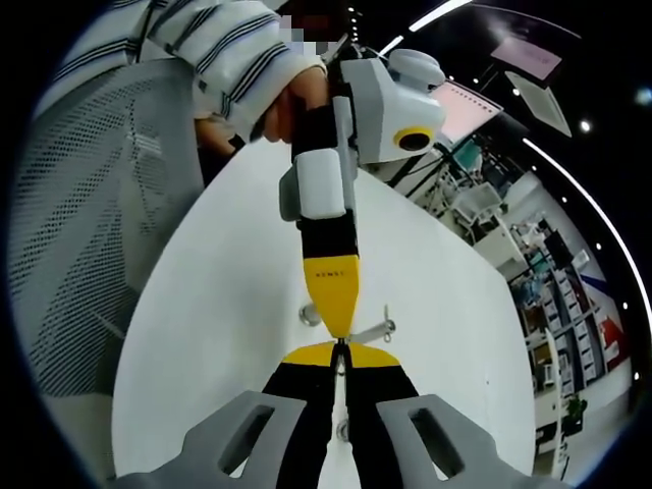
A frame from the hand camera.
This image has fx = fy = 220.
As seen in the photo, which lies farther from the camera: the point at <362, 85> or the point at <371, 130>?
the point at <371, 130>
Ranking the point at <286, 235> and the point at <432, 110> by distance from the camera, which comes out farther?
the point at <286, 235>
What's the camera depth reading for the point at <189, 171>?
approx. 20 centimetres
depth from camera for the point at <279, 157>
approx. 35 centimetres
How far is the point at <326, 94> from where the picture was taken?
approx. 10 centimetres
